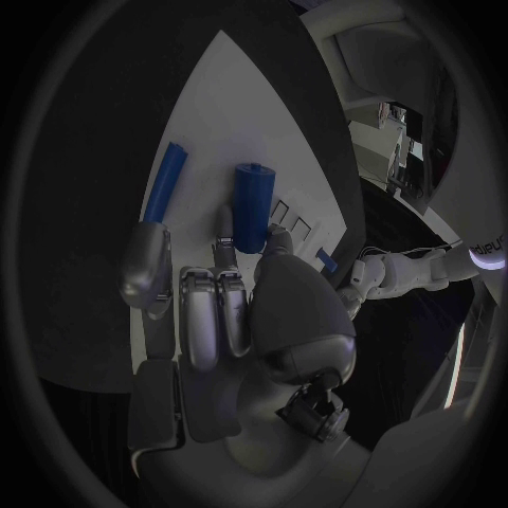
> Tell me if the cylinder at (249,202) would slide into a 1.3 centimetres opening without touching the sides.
No.
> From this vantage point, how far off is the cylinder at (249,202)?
~0.107 metres.
